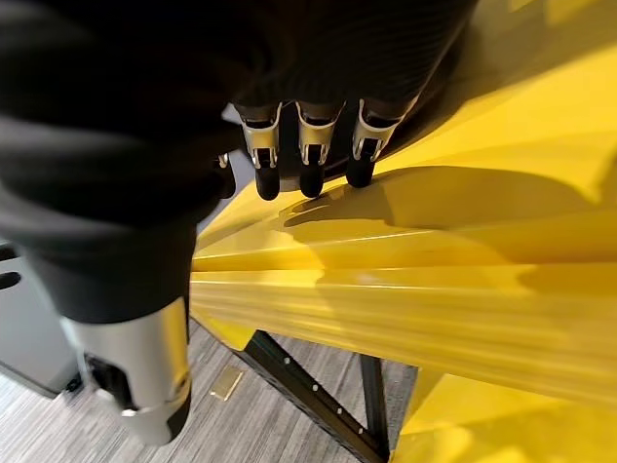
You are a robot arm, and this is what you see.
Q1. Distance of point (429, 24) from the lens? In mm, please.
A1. 71mm.

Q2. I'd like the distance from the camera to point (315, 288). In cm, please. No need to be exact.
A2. It's roughly 13cm from the lens.

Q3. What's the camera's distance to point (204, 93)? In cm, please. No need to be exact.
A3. Its depth is about 5cm.

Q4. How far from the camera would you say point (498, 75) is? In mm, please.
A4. It's 174mm away.

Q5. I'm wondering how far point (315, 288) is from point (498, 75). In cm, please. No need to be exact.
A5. They're about 15cm apart.

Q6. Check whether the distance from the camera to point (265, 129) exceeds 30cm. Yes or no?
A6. no

